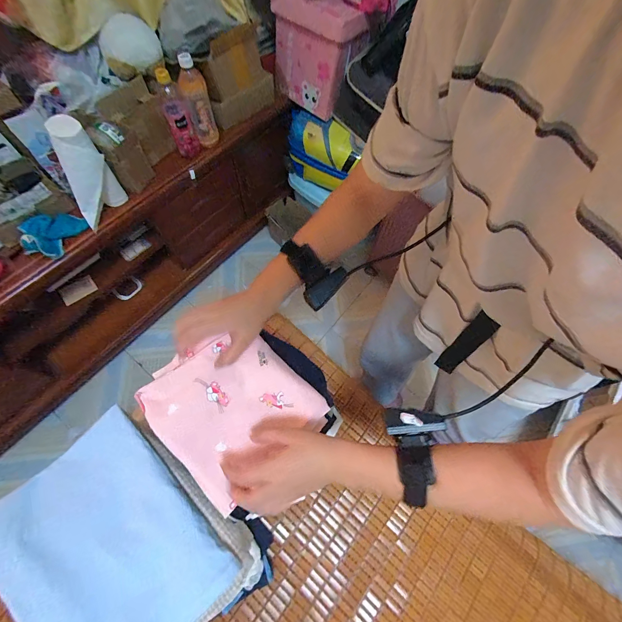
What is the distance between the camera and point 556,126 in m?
0.172

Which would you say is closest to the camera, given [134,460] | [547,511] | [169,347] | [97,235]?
[547,511]

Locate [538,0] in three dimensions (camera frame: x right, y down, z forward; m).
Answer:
(0.116, -0.158, 0.156)

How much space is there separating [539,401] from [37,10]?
4.002 feet

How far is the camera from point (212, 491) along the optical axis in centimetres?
37.8

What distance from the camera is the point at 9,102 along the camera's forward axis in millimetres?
679

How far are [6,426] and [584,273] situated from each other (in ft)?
4.771

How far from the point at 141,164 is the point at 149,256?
0.360 m

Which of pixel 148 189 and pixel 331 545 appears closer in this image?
pixel 331 545

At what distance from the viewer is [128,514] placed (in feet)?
1.518

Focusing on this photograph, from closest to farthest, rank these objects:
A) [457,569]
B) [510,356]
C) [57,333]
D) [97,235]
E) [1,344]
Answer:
1. [510,356]
2. [457,569]
3. [97,235]
4. [1,344]
5. [57,333]

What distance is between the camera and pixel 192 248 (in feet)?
3.981

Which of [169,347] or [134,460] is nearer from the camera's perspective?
[134,460]

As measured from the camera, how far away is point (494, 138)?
0.689 feet

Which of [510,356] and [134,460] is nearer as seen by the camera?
[510,356]

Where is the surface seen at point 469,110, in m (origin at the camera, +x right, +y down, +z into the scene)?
(0.110, -0.140, 0.214)

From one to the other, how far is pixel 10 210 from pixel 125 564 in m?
0.739

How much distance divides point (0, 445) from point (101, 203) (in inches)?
35.50

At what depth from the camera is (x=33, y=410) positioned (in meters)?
1.037

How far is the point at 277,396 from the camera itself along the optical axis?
448 mm

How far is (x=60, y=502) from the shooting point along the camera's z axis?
468mm

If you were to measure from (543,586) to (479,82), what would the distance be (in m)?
0.824

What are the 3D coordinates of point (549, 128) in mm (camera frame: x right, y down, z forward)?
(137, -104, 175)
